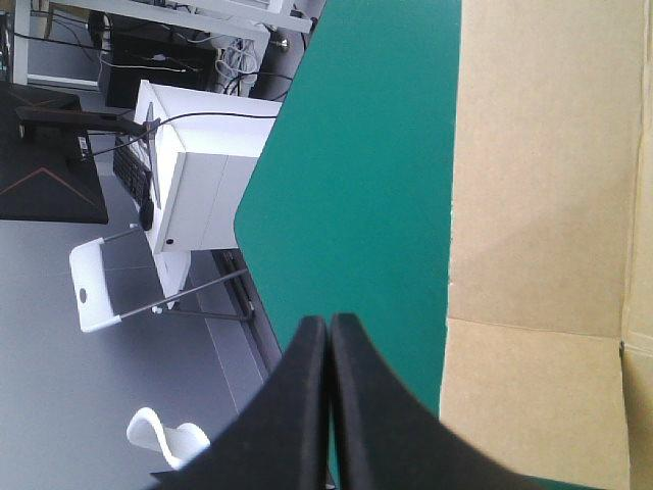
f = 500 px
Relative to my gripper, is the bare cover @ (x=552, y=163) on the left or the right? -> right
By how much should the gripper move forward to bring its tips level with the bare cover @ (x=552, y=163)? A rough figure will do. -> around 187 millimeters
